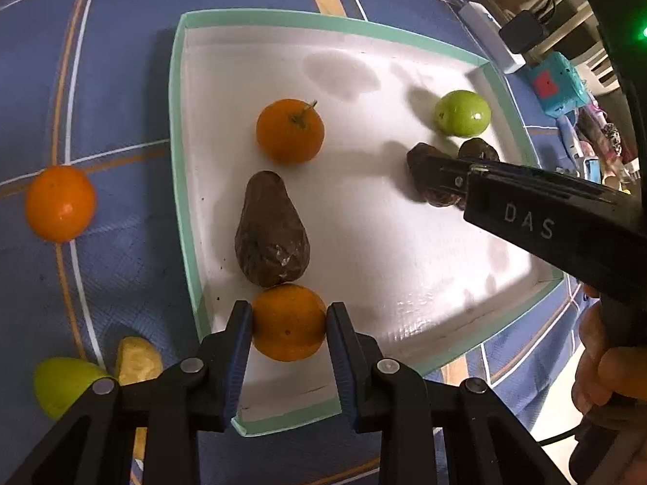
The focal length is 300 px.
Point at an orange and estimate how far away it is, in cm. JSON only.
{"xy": [288, 323], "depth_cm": 11.2}
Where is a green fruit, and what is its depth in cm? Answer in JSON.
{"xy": [461, 112], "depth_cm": 17.4}
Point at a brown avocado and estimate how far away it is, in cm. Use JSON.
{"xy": [271, 229], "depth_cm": 12.2}
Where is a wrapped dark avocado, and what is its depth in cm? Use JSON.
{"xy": [477, 148], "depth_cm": 16.9}
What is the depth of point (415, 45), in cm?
19.6
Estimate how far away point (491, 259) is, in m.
0.19
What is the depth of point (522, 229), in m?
0.07
